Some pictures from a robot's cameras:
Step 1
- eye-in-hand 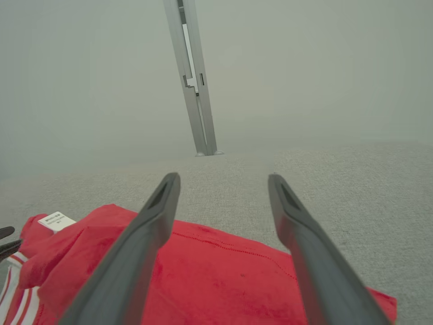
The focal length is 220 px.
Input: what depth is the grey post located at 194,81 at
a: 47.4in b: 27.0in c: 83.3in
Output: b: 27.0in
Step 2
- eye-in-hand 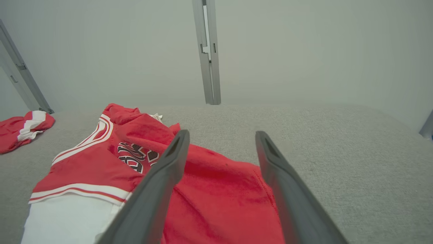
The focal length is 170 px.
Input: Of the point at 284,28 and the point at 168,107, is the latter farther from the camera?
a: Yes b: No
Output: b: No
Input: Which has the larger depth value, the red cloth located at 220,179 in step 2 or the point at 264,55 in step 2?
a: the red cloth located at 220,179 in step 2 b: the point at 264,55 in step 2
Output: b: the point at 264,55 in step 2
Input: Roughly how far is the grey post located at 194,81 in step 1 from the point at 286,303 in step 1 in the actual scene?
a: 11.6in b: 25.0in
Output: b: 25.0in
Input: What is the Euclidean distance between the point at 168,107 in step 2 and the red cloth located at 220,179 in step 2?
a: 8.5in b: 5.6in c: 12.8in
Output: c: 12.8in
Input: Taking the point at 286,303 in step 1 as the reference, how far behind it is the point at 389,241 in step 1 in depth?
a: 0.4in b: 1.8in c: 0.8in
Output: b: 1.8in
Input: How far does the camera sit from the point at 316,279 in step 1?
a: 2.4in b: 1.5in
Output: a: 2.4in
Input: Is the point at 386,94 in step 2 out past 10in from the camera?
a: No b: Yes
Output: b: Yes
